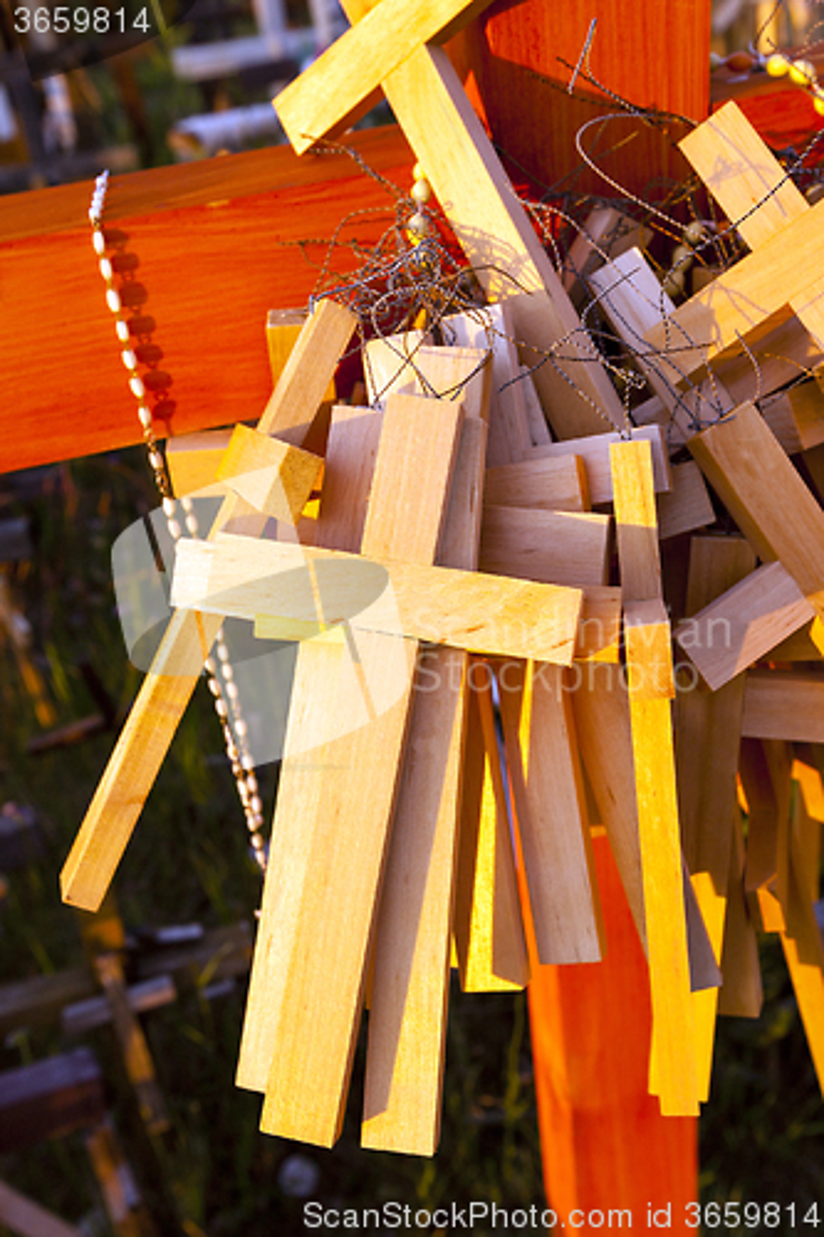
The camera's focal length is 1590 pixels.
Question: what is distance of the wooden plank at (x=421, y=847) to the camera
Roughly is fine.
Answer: 40 cm.

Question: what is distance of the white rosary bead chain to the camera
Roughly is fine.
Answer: 46 cm.

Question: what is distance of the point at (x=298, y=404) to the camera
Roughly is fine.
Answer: 42 cm.

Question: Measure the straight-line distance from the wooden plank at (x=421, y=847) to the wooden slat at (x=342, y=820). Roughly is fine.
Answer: 2 cm.

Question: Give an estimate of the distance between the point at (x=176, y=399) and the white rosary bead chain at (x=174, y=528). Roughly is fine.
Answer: 4 cm.

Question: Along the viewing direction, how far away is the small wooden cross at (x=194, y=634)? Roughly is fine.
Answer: 41 cm.

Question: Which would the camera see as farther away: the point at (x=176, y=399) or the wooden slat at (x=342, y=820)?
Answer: The point at (x=176, y=399).

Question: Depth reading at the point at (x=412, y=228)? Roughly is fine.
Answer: 45 cm.

